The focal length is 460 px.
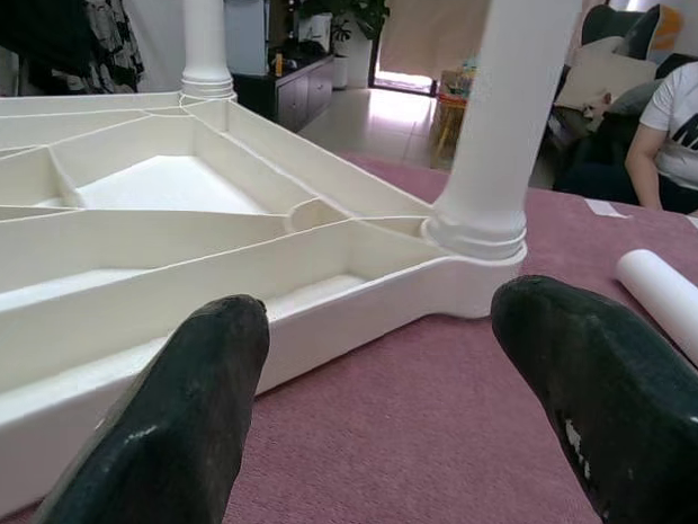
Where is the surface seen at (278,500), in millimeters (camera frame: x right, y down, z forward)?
(-24, 83, 157)

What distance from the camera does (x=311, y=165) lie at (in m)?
0.352

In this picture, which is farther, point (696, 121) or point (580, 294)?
point (696, 121)

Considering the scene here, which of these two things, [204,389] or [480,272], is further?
[480,272]

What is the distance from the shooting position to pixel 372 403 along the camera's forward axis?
0.647 ft

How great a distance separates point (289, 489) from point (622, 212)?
0.416 metres

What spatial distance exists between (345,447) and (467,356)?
8.4cm

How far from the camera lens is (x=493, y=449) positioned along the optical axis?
0.185 m

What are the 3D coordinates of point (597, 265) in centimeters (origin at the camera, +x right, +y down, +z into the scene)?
(18.3, 0.2, 33.5)

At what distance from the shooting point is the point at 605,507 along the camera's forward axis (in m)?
0.067

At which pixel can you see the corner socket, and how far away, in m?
(475, 237), 0.242 m

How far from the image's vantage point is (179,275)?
0.675ft

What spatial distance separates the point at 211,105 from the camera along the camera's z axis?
43.9cm

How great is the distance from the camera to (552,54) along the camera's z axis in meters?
0.204

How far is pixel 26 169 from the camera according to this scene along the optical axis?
0.935 ft

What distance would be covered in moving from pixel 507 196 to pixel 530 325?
0.538 feet

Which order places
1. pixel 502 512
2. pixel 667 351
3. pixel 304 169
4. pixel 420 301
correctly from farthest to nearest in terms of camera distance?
pixel 304 169
pixel 420 301
pixel 502 512
pixel 667 351

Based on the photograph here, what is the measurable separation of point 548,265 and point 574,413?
0.271m
